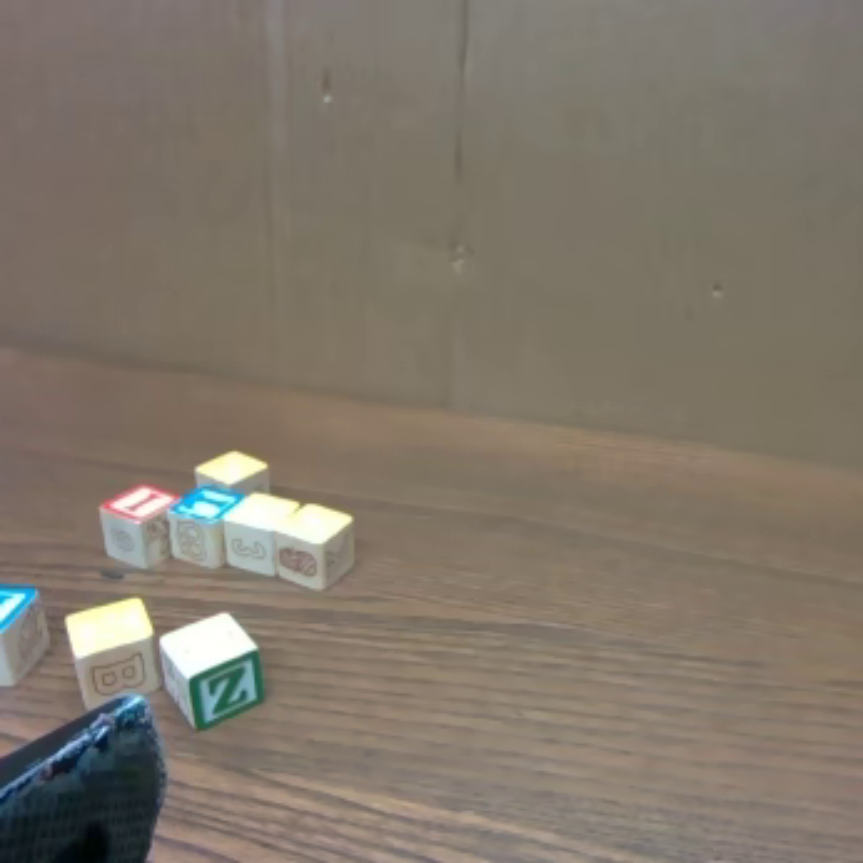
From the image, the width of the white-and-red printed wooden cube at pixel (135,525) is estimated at 0.033 m.
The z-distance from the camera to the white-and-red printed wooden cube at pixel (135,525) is 0.415 m.
